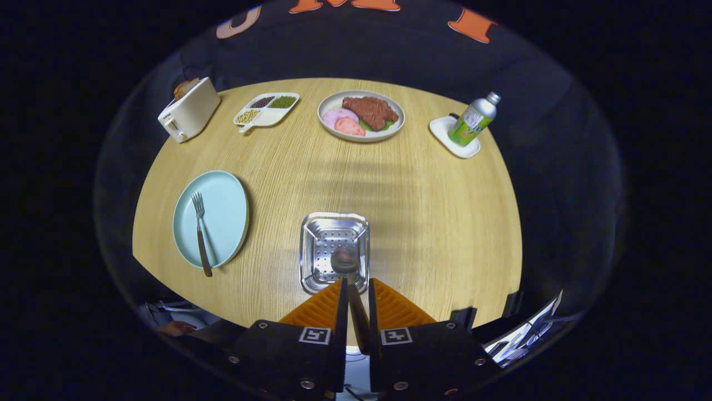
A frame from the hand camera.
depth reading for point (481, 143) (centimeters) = 40
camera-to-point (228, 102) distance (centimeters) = 39
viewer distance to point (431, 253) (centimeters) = 29
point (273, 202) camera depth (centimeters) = 30
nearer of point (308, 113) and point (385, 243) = point (385, 243)
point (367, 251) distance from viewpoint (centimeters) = 28
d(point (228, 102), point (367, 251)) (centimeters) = 68
